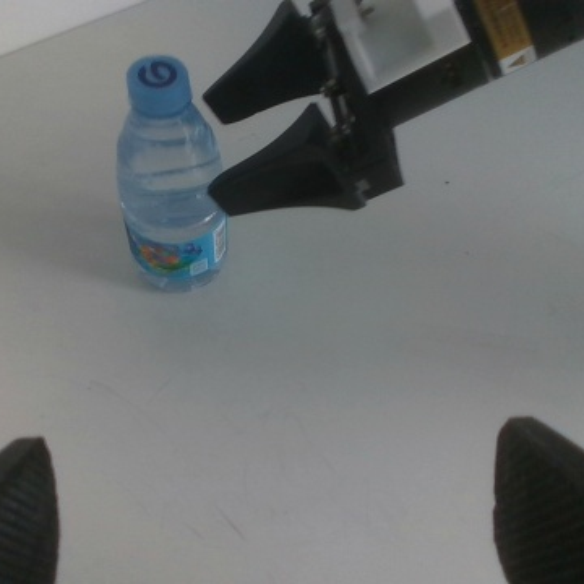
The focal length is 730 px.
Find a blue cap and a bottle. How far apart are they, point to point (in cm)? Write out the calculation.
Blue cap: at (156, 75), depth ~ 37.6 cm
Bottle: at (167, 153), depth ~ 40.0 cm
Difference across the image ~ 3.5 cm
Depth difference = 40.0 - 37.6 = 2.4 cm
Distance = sqrt(difference across the image**2 + depth difference**2) = sqrt(3.5**2 + 2.4**2) = 4.2 cm
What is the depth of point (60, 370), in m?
0.44
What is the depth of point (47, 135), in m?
0.58
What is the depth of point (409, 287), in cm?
47.2
